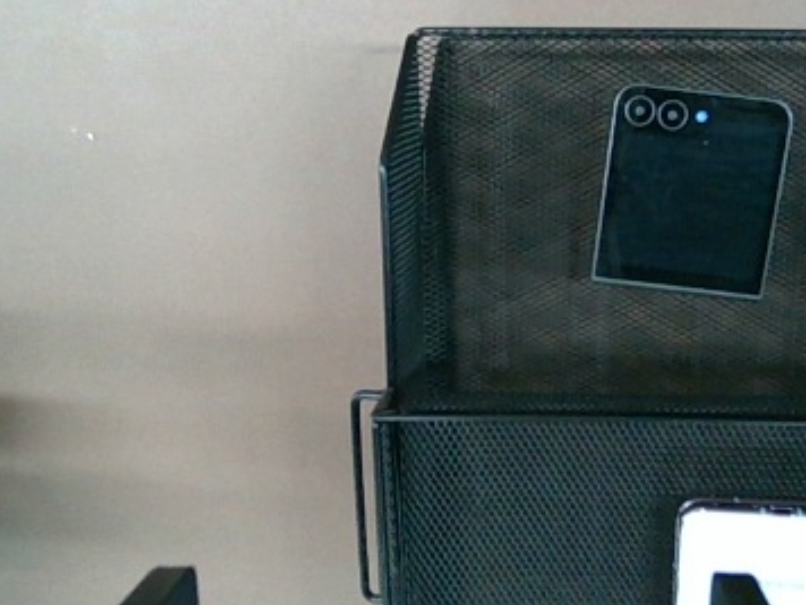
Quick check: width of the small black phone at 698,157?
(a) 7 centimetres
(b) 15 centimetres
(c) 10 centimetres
a
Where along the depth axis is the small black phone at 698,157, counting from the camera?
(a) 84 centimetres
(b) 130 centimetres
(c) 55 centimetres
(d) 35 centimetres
d
